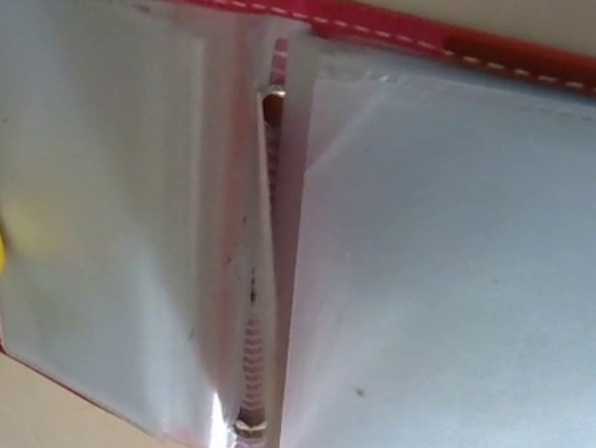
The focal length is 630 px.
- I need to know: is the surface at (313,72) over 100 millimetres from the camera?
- no
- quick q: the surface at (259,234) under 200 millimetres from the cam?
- yes
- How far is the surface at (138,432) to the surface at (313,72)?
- 114 millimetres
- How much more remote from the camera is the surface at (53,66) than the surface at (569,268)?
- 20 millimetres
